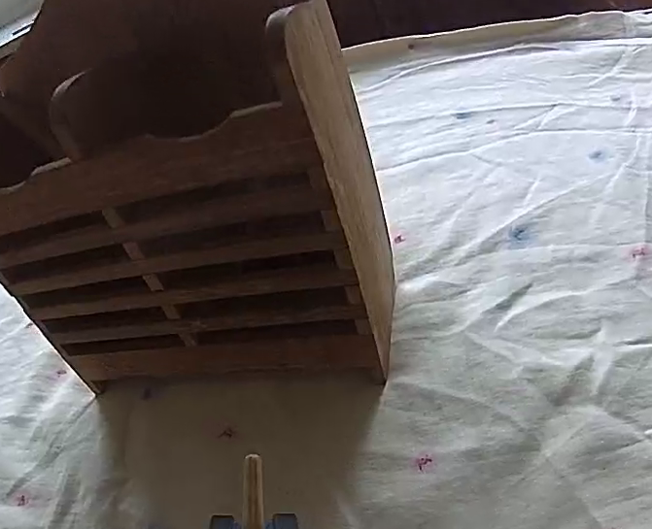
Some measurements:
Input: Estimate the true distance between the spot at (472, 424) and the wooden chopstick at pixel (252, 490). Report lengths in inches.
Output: 3.9 in
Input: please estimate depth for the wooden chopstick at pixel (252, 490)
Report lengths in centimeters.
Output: 13.0 cm
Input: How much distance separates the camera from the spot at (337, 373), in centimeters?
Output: 23.4 cm
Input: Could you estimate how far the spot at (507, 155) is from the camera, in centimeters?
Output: 32.4 cm
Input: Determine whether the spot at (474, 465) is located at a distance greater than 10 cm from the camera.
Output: Yes
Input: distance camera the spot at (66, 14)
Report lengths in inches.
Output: 8.1 in
